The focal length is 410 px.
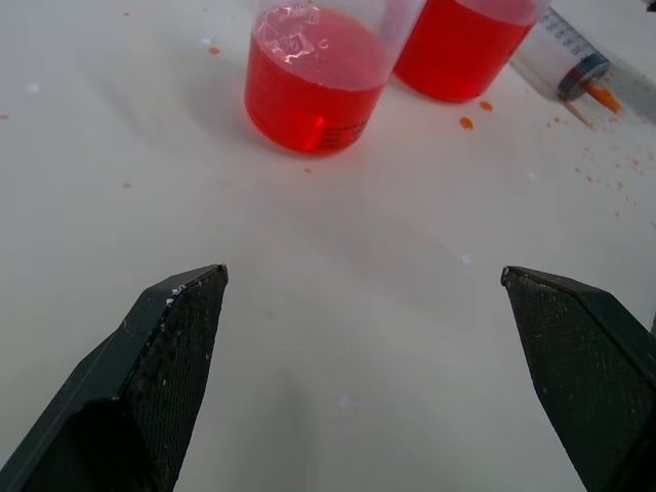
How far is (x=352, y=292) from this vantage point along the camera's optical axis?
0.165 meters

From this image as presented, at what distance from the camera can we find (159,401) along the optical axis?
65 mm

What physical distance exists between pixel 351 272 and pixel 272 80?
9.0cm

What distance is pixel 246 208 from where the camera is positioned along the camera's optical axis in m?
0.174

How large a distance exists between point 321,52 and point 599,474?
0.168 metres

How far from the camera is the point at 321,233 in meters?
0.179

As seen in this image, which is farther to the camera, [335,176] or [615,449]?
[335,176]

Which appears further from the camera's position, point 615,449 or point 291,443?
point 291,443

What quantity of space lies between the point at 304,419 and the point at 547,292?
0.278 feet

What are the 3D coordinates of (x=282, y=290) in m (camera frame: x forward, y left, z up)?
(0.156, 0.018, -0.016)

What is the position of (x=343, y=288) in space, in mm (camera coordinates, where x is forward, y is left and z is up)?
(166, -6, -16)

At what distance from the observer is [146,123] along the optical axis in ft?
0.599

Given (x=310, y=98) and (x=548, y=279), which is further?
(x=310, y=98)

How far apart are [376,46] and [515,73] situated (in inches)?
7.99

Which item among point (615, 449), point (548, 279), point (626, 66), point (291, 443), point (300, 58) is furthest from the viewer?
point (626, 66)

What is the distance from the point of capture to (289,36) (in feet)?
0.568

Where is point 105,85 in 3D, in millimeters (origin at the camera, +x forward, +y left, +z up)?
(187, 105, 77)

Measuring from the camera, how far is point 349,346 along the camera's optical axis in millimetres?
151

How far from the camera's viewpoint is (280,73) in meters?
0.170

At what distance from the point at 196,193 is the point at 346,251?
0.069 meters

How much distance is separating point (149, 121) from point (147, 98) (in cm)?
1.5

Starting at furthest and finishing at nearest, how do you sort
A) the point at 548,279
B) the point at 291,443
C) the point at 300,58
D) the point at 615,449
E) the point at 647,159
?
the point at 647,159 > the point at 300,58 > the point at 291,443 > the point at 548,279 > the point at 615,449

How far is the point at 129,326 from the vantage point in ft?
0.220
